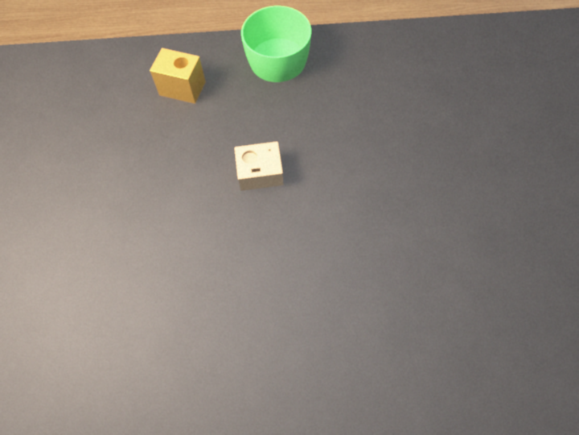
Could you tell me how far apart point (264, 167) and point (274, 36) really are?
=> about 11.4 inches
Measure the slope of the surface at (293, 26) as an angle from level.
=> about 83°
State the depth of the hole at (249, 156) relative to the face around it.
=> about 0.3 inches
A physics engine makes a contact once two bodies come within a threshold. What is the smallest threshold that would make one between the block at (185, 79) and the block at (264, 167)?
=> about 5.3 inches
